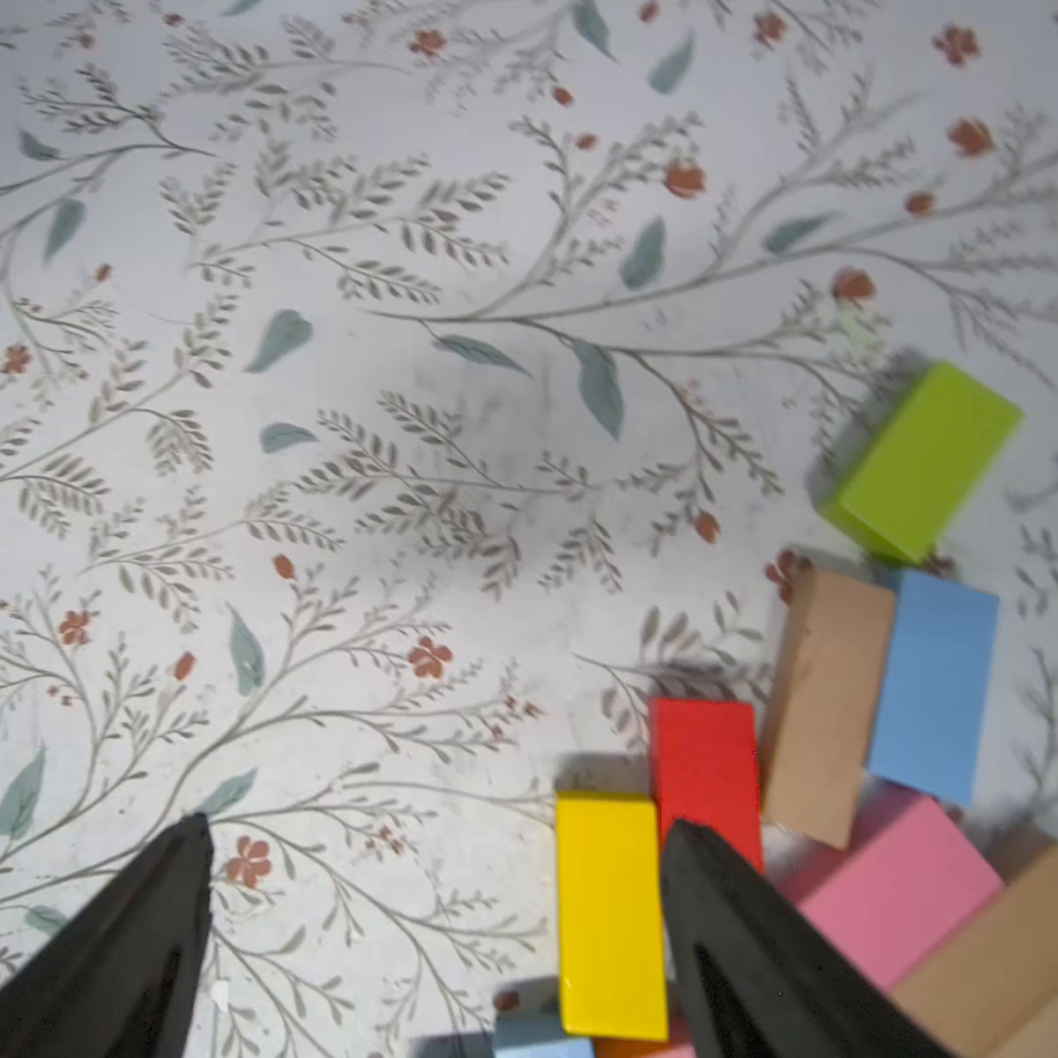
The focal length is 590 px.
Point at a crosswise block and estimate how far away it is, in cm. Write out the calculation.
Pixel: (906, 487)
Opposite edges: (863, 546), (984, 387)
Apparent size = √((984 − 863)² + (546 − 387)²) = 200 px
Real size ≈ 6.2 cm
Depth = focal length × real size / apparent size = 590 × 6.2 / 200 = 18.3 cm
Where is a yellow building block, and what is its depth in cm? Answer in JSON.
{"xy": [613, 994], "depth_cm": 17.6}
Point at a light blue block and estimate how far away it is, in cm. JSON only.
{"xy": [924, 751], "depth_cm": 17.7}
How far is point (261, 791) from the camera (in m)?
0.211
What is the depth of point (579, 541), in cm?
21.5
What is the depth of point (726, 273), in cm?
22.8
